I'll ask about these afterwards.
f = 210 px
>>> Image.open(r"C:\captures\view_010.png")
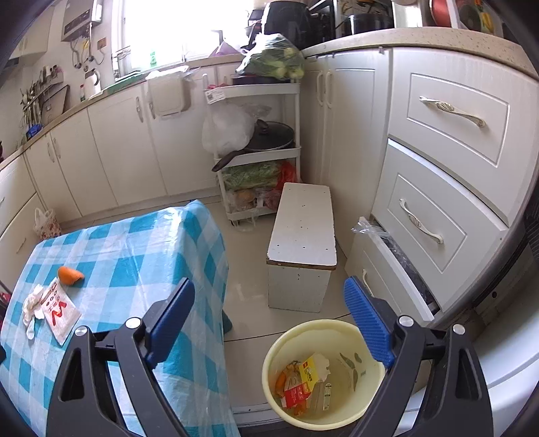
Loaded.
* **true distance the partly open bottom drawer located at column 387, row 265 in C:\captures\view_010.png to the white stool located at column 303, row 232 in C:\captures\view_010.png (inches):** 9.4
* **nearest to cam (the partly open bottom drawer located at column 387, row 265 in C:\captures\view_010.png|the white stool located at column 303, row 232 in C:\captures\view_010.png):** partly open bottom drawer
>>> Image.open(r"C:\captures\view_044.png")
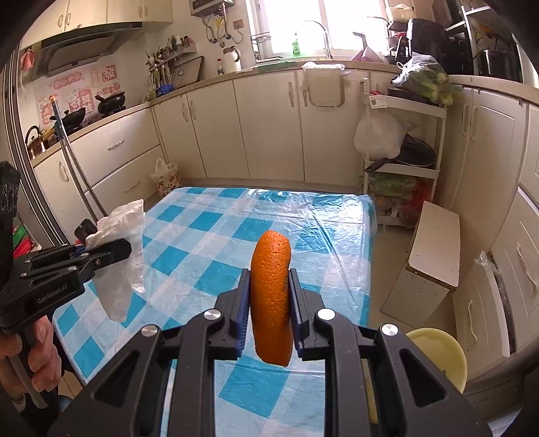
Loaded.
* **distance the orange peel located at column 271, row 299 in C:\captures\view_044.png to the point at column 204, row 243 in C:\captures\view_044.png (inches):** 10.8
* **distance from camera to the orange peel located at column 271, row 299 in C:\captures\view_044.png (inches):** 3.9
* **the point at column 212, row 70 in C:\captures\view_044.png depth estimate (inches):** 53.5
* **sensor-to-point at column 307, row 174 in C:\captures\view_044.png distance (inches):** 46.6
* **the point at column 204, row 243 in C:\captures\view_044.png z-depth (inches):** 13.8
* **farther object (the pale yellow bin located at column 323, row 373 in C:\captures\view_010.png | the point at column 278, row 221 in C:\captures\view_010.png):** point at column 278, row 221 in C:\captures\view_010.png
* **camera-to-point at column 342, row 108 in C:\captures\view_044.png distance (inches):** 33.7
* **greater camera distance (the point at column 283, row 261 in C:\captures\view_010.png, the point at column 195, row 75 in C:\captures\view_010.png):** point at column 195, row 75 in C:\captures\view_010.png
